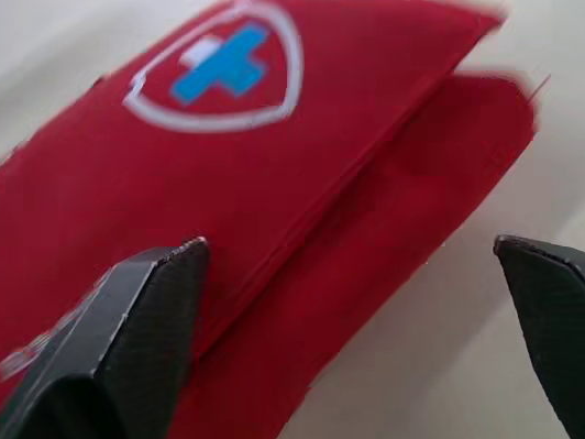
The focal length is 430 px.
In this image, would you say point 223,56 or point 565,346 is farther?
point 223,56

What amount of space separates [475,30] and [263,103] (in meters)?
0.060

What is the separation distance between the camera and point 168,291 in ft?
0.247

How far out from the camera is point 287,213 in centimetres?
10.3

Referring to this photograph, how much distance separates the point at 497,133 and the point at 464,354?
0.061 m

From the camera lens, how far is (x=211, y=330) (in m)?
0.091

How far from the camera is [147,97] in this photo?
14.4cm

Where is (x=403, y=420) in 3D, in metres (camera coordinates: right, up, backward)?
(0.028, -0.052, -0.107)

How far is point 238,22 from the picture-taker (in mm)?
149

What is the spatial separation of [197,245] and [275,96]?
0.053 m

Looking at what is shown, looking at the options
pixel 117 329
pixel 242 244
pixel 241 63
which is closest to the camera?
pixel 117 329

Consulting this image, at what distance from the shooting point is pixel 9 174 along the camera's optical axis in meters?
0.145

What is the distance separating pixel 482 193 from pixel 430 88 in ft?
0.102

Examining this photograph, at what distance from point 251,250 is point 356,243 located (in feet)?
0.087

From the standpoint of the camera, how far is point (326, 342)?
4.06 inches

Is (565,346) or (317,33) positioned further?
(317,33)

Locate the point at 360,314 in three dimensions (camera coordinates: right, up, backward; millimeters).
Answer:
(17, -24, -107)

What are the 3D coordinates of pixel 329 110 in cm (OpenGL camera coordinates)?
(1.0, 2.9, -11.4)

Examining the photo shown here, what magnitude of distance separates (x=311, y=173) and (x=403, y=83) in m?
0.034

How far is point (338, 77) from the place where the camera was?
118 mm

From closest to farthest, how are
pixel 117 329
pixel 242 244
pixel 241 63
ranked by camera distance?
pixel 117 329 < pixel 242 244 < pixel 241 63

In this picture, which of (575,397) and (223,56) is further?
(223,56)

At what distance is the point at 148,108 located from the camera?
0.462 ft
